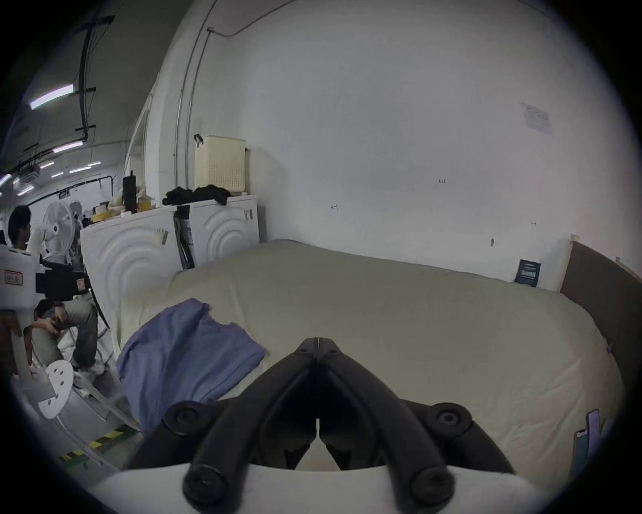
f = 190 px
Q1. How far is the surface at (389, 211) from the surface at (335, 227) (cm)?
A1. 36.5 centimetres

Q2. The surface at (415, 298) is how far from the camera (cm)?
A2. 60.9 centimetres

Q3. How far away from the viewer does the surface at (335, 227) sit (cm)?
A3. 122.5 centimetres

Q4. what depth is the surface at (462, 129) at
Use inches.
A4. 26.3 inches

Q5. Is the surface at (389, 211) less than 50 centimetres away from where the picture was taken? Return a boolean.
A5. False

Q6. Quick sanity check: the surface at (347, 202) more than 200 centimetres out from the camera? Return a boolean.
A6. False

